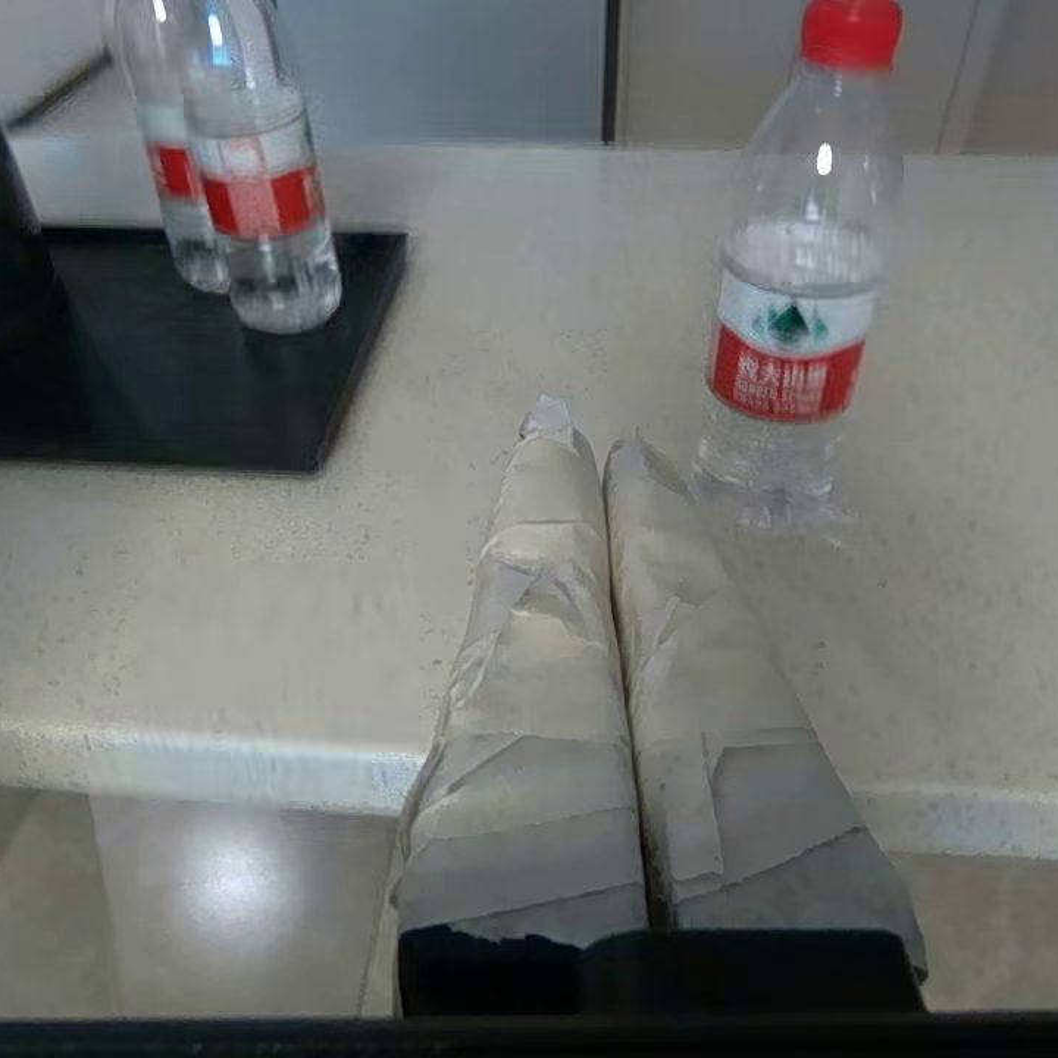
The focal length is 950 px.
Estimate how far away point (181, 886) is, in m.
1.185
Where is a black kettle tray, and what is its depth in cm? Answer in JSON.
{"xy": [163, 387], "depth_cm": 50.2}
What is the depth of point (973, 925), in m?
1.163
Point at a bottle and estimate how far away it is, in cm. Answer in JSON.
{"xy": [823, 166], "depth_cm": 32.3}
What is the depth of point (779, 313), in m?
0.348
